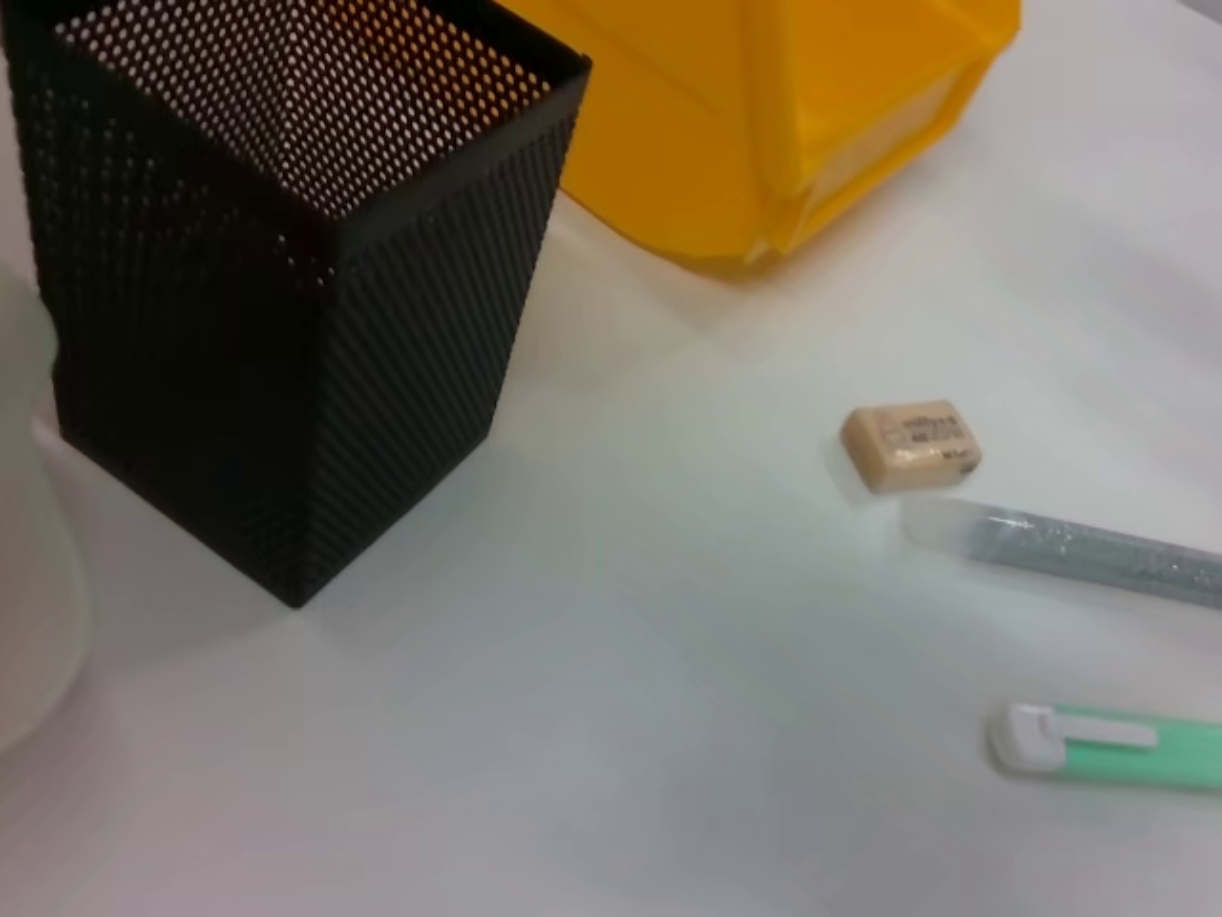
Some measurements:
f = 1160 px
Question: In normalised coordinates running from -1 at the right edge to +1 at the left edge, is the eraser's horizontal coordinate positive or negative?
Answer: negative

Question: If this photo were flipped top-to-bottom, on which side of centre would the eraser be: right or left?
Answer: right

